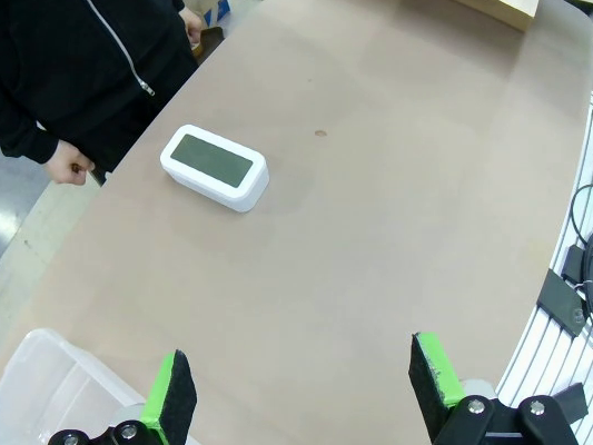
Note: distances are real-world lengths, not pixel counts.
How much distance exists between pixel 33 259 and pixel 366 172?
157.1cm

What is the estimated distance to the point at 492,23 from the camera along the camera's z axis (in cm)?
60.2

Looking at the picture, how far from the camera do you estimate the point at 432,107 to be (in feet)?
1.79

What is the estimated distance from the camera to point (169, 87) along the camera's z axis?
2.341 feet

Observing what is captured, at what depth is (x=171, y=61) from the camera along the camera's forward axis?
27.05 inches

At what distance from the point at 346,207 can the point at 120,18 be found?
0.46 meters

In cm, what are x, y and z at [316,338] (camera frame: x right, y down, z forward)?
(2.4, 13.4, 45.3)

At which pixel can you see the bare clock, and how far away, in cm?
(214, 168), 49.0 cm

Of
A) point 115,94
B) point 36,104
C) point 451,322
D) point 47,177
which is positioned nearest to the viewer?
point 451,322

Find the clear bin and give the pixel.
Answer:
(25,413)

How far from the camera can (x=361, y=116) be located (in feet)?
1.81

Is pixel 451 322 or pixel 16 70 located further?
pixel 16 70

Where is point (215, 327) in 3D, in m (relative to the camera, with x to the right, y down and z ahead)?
(-0.097, 0.126, 0.466)

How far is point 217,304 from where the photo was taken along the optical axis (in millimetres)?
476

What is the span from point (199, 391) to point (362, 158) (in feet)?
1.18

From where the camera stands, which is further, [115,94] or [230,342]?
[115,94]

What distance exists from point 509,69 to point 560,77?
0.340 feet

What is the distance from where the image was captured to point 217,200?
508 mm

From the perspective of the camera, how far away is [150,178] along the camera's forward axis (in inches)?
21.52

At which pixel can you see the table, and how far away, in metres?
(391, 189), 0.508 metres
